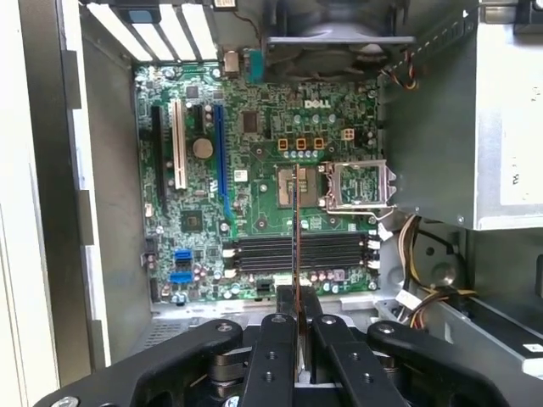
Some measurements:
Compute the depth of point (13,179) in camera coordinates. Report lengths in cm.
34.0 cm
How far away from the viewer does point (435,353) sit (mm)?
93 mm
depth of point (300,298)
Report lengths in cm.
15.5 cm
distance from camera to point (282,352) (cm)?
9.2 cm
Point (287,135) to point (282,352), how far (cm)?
27.7 cm
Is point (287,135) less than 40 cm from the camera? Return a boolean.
true
